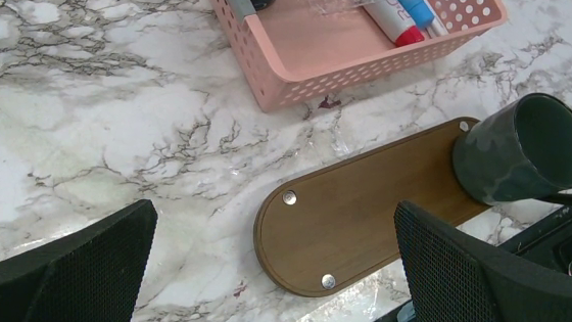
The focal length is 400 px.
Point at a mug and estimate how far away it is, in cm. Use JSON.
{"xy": [517, 144], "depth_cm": 33.2}
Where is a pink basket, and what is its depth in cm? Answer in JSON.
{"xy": [299, 54], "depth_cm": 42.1}
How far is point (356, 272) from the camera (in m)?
0.34
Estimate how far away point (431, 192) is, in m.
0.39
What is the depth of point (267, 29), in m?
0.42
